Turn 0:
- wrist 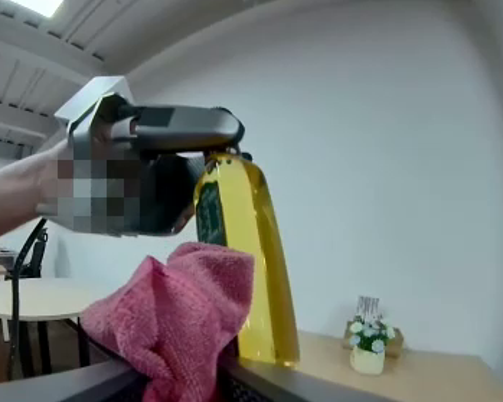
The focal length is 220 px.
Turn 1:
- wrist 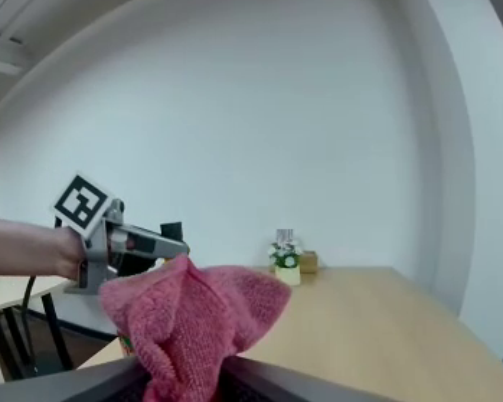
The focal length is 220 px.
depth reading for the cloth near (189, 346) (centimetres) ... 7
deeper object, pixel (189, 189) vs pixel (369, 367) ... pixel (189, 189)
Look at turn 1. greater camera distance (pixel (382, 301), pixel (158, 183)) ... pixel (158, 183)
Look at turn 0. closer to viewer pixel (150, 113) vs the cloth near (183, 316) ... cloth near (183, 316)
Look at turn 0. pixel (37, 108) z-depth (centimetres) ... 219
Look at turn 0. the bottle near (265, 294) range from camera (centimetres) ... 11
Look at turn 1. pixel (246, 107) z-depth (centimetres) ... 120
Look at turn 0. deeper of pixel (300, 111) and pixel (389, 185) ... pixel (300, 111)
